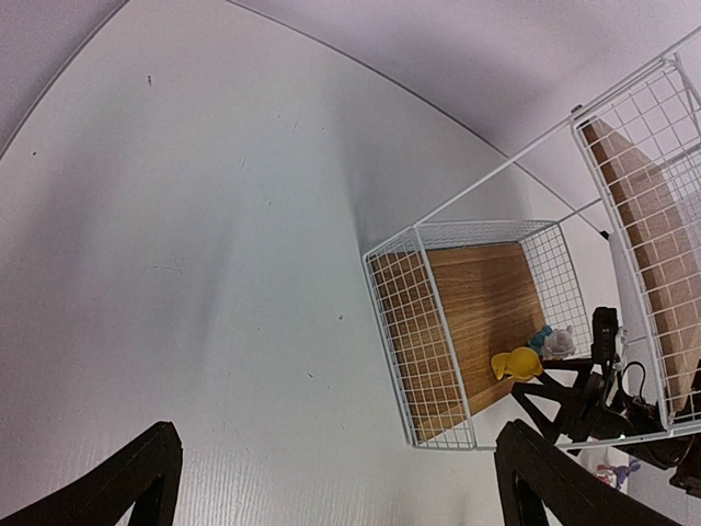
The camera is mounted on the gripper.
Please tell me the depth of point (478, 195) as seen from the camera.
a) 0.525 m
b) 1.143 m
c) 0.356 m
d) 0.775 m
a
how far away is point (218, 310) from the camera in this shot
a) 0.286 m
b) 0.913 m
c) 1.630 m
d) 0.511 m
a
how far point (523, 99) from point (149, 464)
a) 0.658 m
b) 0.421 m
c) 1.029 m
a
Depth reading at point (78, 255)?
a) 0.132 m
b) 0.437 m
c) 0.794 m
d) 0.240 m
d
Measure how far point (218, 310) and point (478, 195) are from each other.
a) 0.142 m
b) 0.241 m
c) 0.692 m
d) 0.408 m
d
